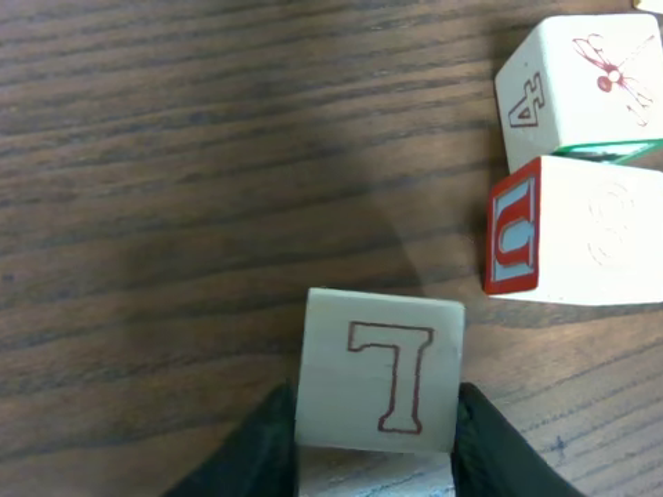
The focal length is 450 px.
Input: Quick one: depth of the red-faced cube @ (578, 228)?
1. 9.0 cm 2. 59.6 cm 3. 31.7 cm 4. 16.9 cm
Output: 1.
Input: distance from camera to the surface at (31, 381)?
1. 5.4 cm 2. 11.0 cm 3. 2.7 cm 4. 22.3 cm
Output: 2.
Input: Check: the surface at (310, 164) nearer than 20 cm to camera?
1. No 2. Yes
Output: 2.
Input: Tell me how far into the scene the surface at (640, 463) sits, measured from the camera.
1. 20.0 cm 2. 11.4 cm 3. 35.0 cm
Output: 2.
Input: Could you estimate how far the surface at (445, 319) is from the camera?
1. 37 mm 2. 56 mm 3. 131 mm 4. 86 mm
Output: 4.
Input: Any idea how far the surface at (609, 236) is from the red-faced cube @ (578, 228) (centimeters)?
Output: 0.7 cm.
